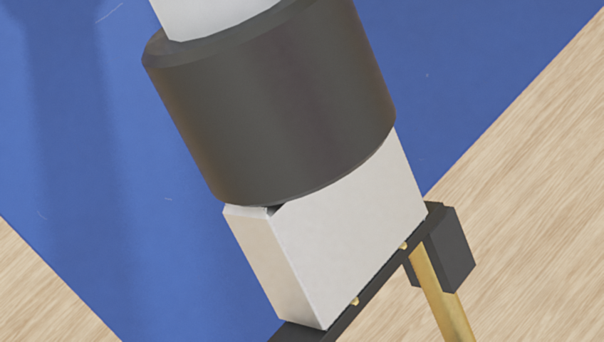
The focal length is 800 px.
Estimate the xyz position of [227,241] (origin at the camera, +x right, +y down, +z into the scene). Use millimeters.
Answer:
(-52, 49, 555)

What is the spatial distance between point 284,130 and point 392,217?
0.262ft

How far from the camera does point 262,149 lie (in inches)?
10.08

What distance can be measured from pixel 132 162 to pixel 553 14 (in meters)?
0.325

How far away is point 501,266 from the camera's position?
4.035ft

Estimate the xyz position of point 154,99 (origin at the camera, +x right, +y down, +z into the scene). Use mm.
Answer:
(-106, -52, 576)

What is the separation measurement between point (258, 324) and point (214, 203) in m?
0.089

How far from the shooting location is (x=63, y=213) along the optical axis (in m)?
0.559

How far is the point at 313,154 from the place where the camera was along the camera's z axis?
0.258m

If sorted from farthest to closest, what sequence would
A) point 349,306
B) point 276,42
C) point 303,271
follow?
point 349,306, point 303,271, point 276,42

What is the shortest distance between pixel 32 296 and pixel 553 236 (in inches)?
31.82

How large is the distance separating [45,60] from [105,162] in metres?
0.090

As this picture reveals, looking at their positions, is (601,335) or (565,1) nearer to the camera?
(565,1)

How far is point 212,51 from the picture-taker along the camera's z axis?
9.53 inches

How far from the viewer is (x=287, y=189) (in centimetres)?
26.2

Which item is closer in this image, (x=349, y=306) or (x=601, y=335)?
(x=349, y=306)

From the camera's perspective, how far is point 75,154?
568 millimetres

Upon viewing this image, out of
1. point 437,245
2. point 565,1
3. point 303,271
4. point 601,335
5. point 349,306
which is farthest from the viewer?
point 601,335

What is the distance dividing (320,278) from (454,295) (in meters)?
0.092

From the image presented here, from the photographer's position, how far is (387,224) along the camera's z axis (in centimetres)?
31.2

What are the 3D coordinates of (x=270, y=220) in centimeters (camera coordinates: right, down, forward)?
(-1.1, 1.7, 27.0)

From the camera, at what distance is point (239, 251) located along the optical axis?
1.815 feet

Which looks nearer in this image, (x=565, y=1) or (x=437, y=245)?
(x=437, y=245)
